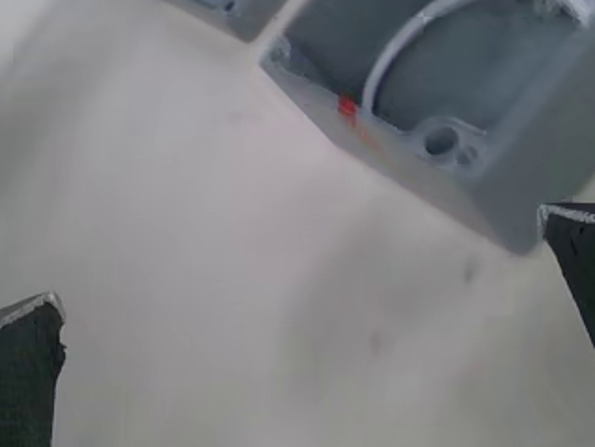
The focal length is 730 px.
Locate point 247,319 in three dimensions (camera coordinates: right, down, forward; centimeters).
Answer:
(-1.4, 2.7, 20.5)

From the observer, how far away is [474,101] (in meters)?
0.20

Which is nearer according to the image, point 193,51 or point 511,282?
point 511,282

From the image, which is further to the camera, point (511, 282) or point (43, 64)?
point (43, 64)

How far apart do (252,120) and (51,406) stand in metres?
0.16

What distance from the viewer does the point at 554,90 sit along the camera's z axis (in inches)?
5.89

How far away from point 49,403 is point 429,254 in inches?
4.58

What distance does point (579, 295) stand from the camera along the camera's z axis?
10.0 cm

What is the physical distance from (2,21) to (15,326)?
1.016ft

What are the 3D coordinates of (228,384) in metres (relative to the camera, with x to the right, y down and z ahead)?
(-0.019, 0.044, 0.198)

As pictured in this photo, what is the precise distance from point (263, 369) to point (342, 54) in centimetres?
9.1

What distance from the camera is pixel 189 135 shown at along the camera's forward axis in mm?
253

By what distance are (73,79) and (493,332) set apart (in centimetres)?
20.7

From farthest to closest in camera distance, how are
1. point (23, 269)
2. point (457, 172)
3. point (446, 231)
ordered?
point (23, 269) → point (446, 231) → point (457, 172)

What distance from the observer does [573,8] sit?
187 mm

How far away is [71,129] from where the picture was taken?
28.5 centimetres

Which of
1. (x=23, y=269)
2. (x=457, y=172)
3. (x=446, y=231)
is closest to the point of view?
(x=457, y=172)

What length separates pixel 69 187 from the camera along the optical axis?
269mm

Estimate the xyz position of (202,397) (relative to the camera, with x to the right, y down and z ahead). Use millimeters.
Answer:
(-26, 48, 199)

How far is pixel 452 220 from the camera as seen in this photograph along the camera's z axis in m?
0.19

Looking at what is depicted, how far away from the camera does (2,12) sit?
1.172 feet

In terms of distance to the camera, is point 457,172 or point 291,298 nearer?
point 457,172

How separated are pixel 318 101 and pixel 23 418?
0.372 feet
